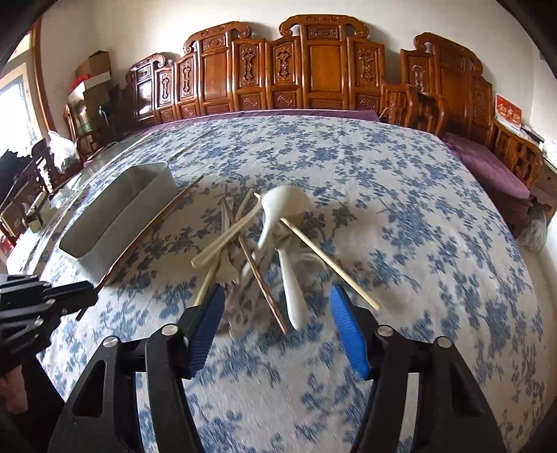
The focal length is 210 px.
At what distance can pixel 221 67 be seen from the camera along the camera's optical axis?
40.87 inches

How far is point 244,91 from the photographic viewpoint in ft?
3.611

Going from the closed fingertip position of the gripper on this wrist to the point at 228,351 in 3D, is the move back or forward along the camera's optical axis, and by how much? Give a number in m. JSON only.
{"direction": "forward", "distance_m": 0.022}

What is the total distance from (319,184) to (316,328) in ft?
0.683

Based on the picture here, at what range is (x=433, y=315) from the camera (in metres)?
0.150

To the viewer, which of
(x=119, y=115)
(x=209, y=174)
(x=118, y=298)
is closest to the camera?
(x=118, y=298)

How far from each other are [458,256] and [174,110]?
1.736 meters

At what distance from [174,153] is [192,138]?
0.092m

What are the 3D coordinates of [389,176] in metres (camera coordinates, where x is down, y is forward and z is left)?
(-0.096, 0.309, -0.184)

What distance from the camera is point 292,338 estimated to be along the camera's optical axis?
15.7 centimetres

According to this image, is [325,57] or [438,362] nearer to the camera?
[438,362]

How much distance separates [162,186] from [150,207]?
3.8 centimetres

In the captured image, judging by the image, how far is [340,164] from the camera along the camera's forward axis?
344 millimetres

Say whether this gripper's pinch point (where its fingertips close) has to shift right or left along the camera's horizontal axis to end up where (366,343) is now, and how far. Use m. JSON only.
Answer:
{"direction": "right", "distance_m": 0.033}

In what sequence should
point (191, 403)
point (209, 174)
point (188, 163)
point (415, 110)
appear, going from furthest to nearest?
1. point (415, 110)
2. point (188, 163)
3. point (209, 174)
4. point (191, 403)

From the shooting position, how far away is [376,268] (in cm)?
19.5

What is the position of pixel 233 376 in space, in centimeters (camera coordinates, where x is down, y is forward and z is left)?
(10.8, 13.7, 3.4)

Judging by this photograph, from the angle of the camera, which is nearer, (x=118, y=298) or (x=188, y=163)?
(x=118, y=298)

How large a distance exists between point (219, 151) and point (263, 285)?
0.359 meters

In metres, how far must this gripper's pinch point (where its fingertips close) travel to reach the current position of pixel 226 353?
0.075

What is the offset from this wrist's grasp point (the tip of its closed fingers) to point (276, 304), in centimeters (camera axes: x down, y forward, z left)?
(2.3, 5.1, 0.2)

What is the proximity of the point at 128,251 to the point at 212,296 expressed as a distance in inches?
7.98

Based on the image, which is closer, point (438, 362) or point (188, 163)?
point (438, 362)

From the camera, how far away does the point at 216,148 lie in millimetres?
446

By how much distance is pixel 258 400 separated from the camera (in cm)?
12.3

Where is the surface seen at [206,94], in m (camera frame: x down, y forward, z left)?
(-0.948, 1.159, 0.479)

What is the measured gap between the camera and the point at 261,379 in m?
0.134
